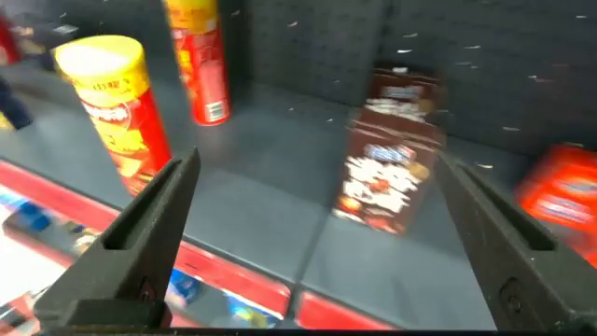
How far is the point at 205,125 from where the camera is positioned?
0.518 meters

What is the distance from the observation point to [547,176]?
16.22 inches

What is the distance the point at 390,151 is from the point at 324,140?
0.543 feet

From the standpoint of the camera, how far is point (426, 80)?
17.69 inches

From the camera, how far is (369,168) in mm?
365

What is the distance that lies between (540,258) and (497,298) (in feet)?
0.059

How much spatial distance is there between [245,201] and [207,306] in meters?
0.387

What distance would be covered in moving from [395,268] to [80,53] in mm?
406

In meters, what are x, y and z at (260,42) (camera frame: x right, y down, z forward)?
(-0.065, -0.216, 0.525)

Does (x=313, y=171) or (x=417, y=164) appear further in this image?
(x=313, y=171)

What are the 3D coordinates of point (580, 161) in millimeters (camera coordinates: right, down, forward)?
(373, -7, 401)

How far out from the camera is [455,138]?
0.503m

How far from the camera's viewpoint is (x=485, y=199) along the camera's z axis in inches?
3.68

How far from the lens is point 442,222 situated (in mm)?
403

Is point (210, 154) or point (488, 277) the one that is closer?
point (488, 277)

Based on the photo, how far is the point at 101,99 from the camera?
29.6cm

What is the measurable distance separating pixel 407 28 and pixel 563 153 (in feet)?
0.916

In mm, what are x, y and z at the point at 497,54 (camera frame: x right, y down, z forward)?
(268, -153, 410)

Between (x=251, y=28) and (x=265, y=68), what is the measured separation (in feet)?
0.241

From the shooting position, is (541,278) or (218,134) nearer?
(541,278)

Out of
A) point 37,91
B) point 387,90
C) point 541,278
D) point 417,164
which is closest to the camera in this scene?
point 541,278

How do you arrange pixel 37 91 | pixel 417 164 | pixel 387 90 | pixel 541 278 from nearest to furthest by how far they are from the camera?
pixel 541 278
pixel 417 164
pixel 387 90
pixel 37 91

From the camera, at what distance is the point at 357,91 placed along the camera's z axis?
52.5 centimetres
